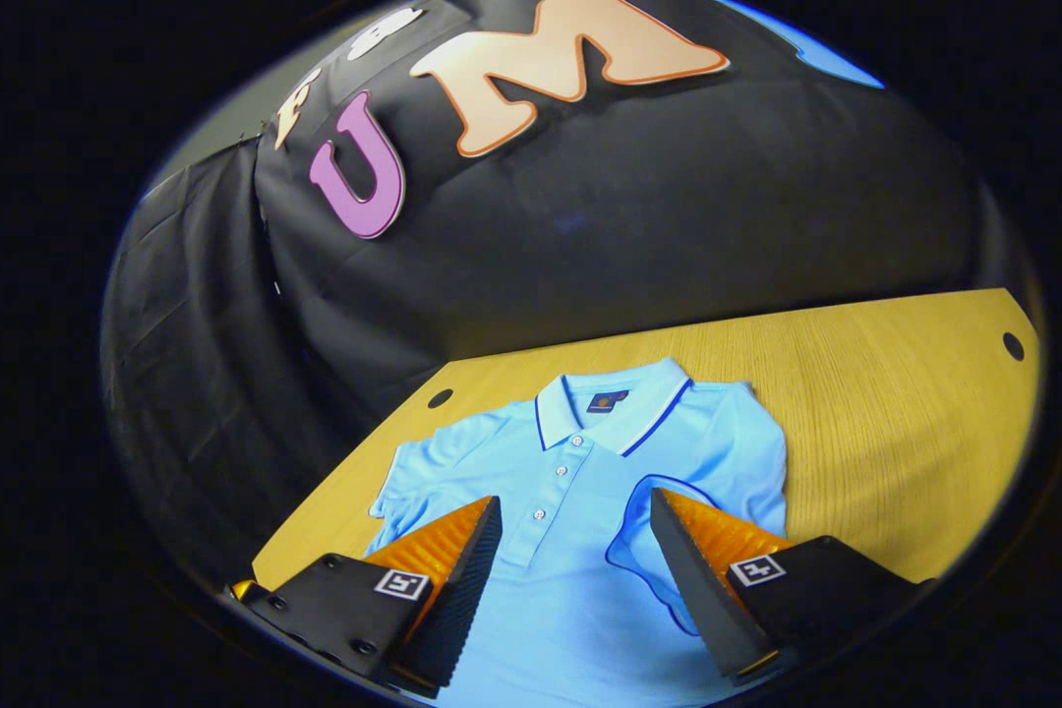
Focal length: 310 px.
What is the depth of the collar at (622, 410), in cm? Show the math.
Actual size ≈ 14.5 cm
Edge pixels: (537, 424), (675, 402)
Size in the image = √((675 − 537)² + (424 − 402)²) = 140 px
Depth = focal length × actual size ÷ size in the image = 310 × 14.5 ÷ 140 = 32.1 cm
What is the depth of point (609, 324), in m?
0.46
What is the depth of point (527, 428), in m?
0.34
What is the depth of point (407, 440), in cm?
43.4
